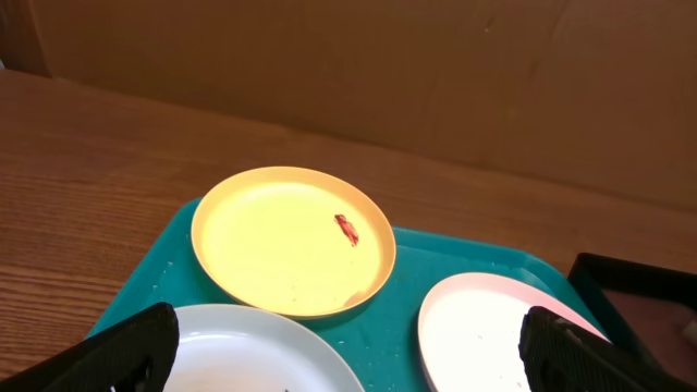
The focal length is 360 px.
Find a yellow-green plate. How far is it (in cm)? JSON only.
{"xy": [279, 255], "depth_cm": 32.3}
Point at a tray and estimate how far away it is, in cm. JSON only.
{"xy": [371, 338], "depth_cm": 28.0}
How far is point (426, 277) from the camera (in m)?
0.356
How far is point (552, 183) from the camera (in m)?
0.661
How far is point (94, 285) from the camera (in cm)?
25.9
